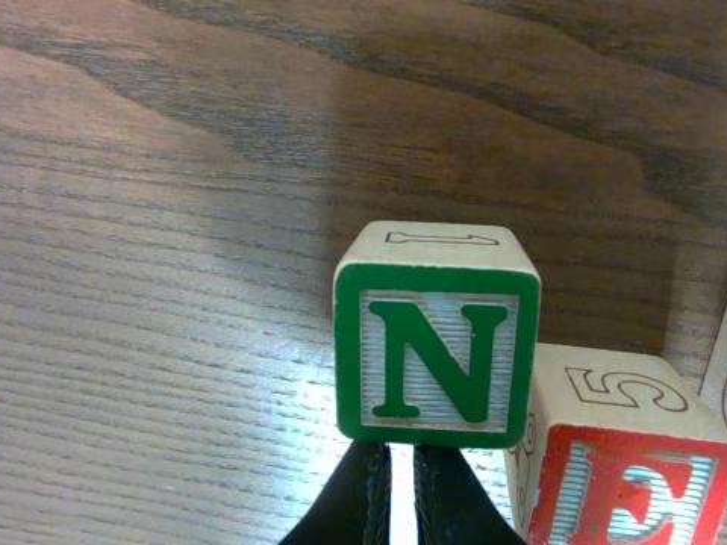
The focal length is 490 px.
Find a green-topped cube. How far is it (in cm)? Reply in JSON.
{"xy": [435, 280], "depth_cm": 6.8}
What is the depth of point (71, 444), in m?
0.120
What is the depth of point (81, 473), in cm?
12.3
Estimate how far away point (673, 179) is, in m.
0.092
